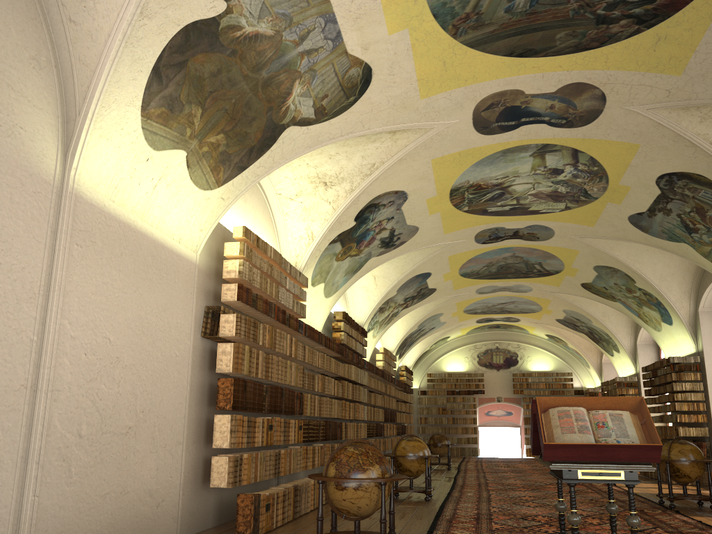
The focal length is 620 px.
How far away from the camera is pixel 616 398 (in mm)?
7418

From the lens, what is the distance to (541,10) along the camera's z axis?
896cm

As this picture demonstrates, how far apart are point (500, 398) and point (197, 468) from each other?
29962 mm

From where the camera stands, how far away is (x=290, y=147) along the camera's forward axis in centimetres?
1023

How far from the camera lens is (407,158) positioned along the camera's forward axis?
12.8m

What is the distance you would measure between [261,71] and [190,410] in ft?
16.6

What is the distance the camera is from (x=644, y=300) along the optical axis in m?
21.2

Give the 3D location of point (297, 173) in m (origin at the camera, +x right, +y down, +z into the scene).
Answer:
(-1.21, -2.18, 12.72)

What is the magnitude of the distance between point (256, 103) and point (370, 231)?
7.07m

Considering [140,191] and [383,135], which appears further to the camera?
[383,135]

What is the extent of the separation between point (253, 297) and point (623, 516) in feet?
25.9

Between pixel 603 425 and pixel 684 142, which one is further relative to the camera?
pixel 684 142

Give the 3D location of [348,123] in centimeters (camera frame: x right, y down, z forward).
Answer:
(-14, -269, 1063)

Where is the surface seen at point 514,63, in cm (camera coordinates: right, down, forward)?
(263, -358, 1022)

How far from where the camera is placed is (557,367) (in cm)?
3682

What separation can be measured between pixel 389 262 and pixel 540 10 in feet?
38.5

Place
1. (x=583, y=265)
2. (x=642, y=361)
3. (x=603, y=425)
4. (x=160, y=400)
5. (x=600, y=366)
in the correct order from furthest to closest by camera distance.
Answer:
(x=600, y=366), (x=642, y=361), (x=583, y=265), (x=160, y=400), (x=603, y=425)

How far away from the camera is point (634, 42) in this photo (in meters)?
9.51

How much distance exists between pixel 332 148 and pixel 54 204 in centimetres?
639

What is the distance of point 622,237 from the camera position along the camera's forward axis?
17.5 metres

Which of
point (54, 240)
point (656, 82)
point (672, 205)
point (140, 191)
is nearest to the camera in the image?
point (54, 240)

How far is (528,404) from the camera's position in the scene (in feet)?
118

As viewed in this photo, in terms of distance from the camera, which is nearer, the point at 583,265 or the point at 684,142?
the point at 684,142
